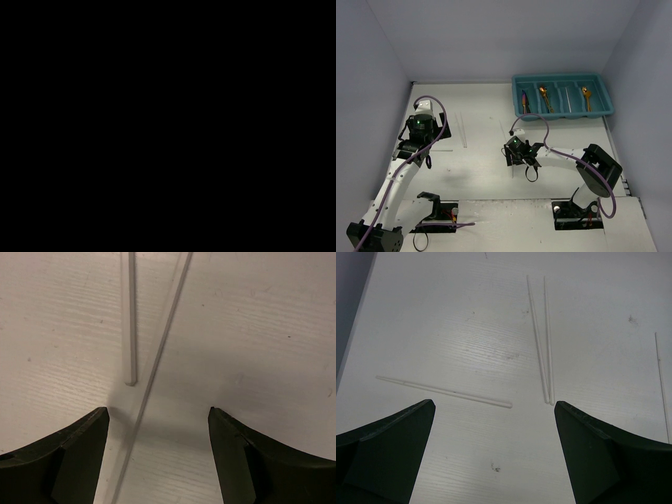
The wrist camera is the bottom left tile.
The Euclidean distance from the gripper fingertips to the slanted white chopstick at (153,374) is 24 mm.
